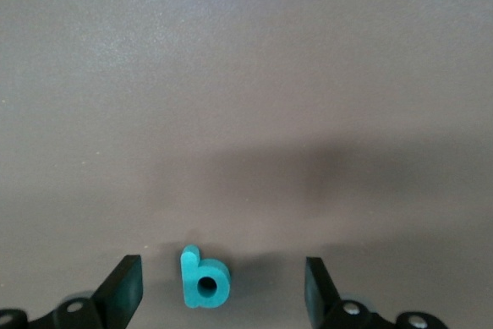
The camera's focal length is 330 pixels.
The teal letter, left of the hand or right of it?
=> The teal letter? left.
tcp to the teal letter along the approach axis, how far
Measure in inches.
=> Approximately 0.4 inches.
